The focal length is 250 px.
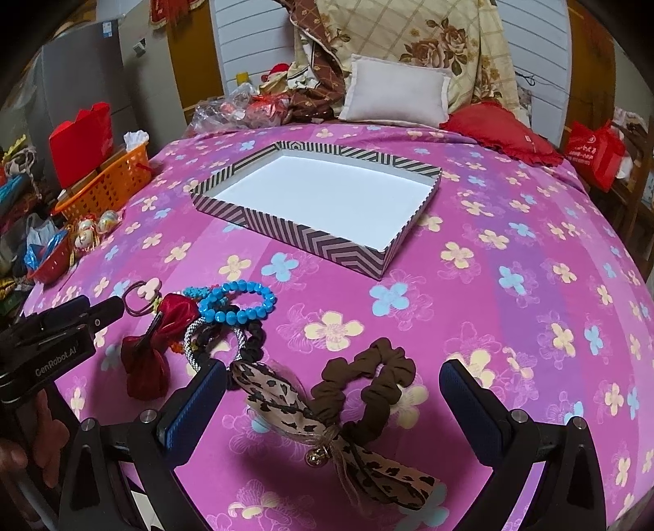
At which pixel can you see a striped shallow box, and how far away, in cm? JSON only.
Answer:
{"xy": [311, 239], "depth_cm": 24.5}

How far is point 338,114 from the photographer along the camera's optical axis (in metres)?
0.80

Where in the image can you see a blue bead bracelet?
[237,302]

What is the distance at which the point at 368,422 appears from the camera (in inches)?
5.55

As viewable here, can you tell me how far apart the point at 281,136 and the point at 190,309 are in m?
0.57

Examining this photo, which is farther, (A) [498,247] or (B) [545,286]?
(A) [498,247]

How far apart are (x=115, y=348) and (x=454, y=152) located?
27.91 inches

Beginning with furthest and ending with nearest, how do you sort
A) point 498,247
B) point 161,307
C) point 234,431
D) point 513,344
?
point 498,247 → point 161,307 → point 513,344 → point 234,431

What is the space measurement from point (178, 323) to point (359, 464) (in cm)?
18.3

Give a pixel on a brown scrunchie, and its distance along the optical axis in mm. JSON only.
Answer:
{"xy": [370, 390], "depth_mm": 146}

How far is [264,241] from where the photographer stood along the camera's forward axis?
0.944 ft

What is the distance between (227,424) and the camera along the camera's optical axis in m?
0.16

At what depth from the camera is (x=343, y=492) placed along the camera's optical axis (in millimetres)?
123

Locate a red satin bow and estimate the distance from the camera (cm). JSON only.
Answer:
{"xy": [149, 351], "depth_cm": 18.0}

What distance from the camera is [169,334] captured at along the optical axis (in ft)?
0.63

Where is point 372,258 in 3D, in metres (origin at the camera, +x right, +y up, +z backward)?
(0.037, 0.028, -0.217)

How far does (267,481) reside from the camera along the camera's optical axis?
130 millimetres

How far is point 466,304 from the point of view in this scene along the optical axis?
210mm

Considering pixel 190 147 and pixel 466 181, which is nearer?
pixel 466 181

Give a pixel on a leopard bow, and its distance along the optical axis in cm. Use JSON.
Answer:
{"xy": [294, 402], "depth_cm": 14.0}

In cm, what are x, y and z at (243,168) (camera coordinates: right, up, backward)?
(-15.7, 22.4, -40.7)

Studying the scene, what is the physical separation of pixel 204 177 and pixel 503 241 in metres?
0.53
